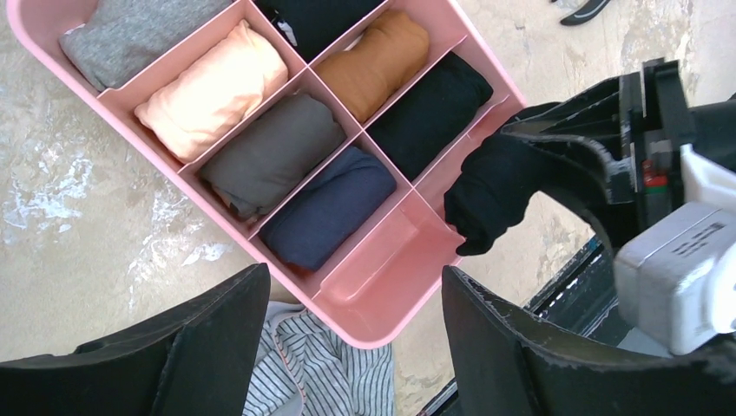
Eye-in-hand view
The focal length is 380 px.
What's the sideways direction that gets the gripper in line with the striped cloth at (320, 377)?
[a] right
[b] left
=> b
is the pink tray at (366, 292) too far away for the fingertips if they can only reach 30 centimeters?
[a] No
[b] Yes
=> a
